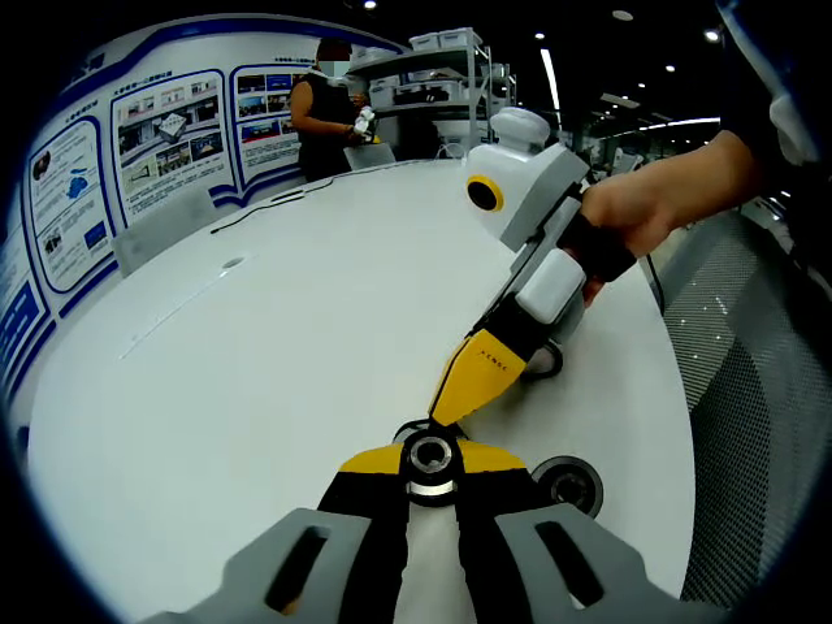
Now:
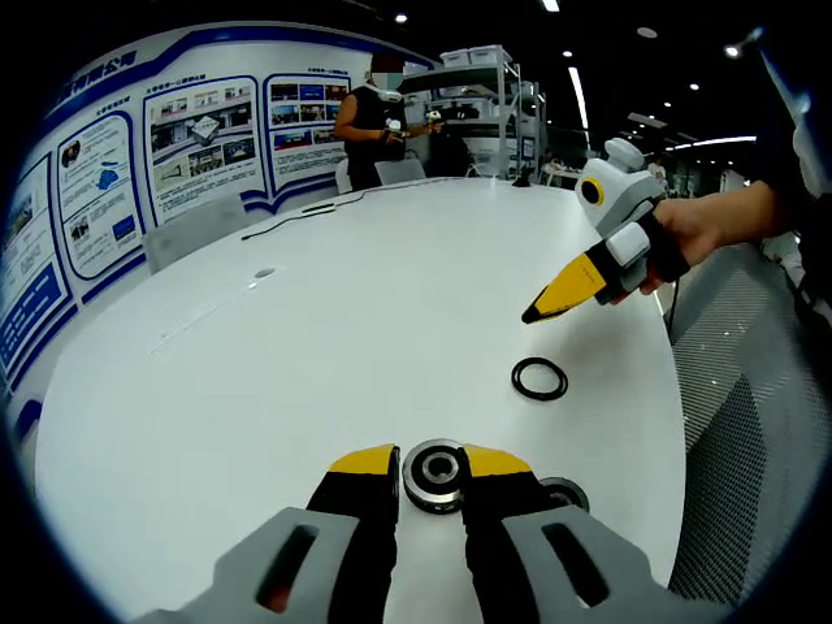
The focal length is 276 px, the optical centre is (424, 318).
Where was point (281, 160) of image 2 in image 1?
[249, 152]
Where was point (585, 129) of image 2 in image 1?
[556, 110]
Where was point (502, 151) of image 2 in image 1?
[473, 132]
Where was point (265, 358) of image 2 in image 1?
[236, 352]
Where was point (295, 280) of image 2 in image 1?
[265, 268]
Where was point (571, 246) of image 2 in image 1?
hidden
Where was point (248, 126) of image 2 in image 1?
[215, 120]
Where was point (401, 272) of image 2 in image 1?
[374, 252]
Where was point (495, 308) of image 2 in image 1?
[476, 284]
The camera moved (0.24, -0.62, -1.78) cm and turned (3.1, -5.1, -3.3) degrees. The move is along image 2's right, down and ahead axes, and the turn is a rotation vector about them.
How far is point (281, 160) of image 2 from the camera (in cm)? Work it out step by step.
Same point in image 1: (249, 152)
Lens distortion: too large to triangulate
Depth by eye: about 174.9 cm
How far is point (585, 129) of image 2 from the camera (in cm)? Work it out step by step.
Same point in image 1: (556, 110)
Lens distortion: too large to triangulate
Depth by eye: about 408.8 cm
